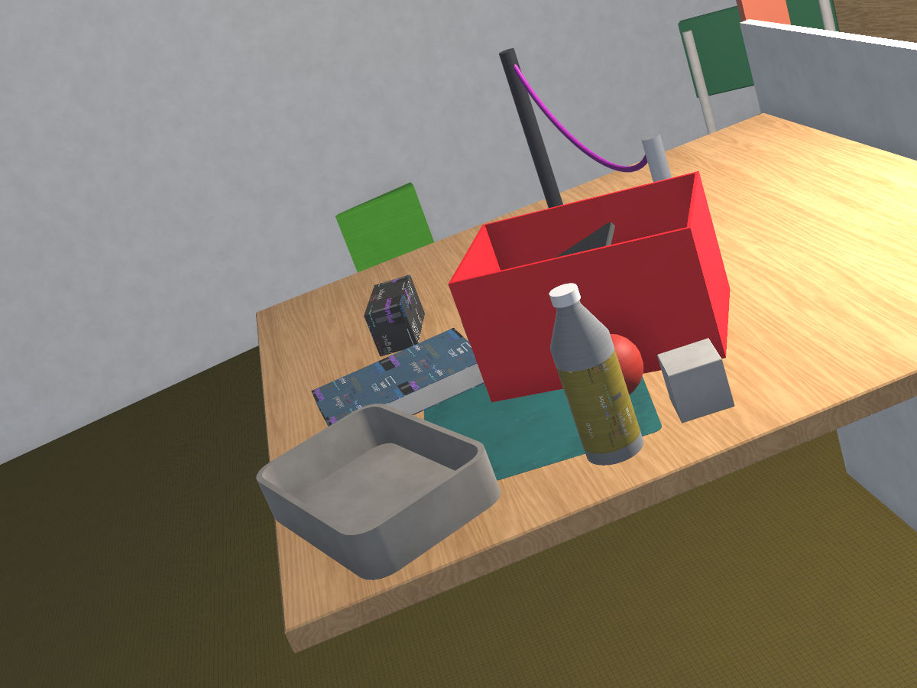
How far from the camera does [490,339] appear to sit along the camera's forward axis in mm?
1422

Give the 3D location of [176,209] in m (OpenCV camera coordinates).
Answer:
(-1.083, -0.514, 4.394)

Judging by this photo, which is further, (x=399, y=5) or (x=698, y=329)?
(x=399, y=5)

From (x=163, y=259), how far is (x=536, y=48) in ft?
5.744

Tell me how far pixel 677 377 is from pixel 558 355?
14.2 cm

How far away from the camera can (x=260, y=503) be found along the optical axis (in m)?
3.362

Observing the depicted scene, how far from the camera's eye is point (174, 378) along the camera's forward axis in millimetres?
4557

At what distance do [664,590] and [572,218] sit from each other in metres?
1.118

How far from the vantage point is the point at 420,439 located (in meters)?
1.366

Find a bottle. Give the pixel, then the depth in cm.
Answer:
(592,381), 118.9 cm

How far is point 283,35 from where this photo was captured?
4374 mm

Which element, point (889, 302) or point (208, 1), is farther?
point (208, 1)

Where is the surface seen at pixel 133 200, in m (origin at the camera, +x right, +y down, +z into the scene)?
(-1.229, -0.541, 4.328)

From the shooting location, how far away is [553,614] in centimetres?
243.0

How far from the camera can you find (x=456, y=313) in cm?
179.0

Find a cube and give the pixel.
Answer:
[695, 380]

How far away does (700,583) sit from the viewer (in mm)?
2359

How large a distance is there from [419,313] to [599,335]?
65.3cm

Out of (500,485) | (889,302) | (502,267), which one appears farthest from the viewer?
(502,267)
